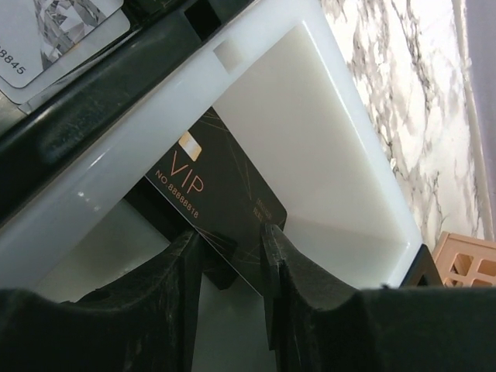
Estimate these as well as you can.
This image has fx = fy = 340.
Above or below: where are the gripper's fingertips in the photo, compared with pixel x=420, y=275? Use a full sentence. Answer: In the photo, the gripper's fingertips are above pixel x=420, y=275.
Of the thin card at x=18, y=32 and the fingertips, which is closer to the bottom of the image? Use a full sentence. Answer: The fingertips are closer to the bottom edge than the thin card at x=18, y=32.
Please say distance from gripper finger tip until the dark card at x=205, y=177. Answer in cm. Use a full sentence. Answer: From the end effector fingertips to the dark card at x=205, y=177 it is 2.6 cm.
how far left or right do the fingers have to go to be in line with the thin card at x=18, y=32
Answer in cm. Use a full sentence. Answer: Measured left/right from the fingertips, the thin card at x=18, y=32 sits 7.2 cm left.
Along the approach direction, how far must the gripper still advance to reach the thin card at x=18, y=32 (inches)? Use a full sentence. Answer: Moving straight along its axis, the tool tip reaches the level of the thin card at x=18, y=32 after 1.4 in.
